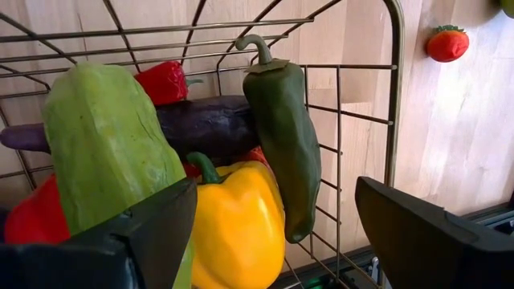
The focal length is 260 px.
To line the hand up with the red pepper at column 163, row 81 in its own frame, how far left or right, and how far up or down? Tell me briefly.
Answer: Shift 2.8 inches left and 1.3 inches up.
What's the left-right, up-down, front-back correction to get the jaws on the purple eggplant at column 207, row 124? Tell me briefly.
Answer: 1.7 inches left, 0.2 inches up and 2.9 inches forward, gripper frame.
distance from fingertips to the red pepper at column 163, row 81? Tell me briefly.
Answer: That's about 4.5 inches.
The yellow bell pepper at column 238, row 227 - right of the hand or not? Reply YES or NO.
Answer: NO
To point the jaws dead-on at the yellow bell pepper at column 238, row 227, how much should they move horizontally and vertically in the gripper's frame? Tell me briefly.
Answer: You'd move 0.8 inches left and 1.4 inches down.
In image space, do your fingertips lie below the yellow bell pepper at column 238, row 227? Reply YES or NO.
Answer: NO.
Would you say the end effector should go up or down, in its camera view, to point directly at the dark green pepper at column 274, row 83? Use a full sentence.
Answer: Head up to aim at the dark green pepper at column 274, row 83.
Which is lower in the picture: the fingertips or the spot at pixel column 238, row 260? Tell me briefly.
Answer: The spot at pixel column 238, row 260 is lower in the picture.
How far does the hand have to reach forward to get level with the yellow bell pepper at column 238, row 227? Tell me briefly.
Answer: About 0.8 inches, forward only.
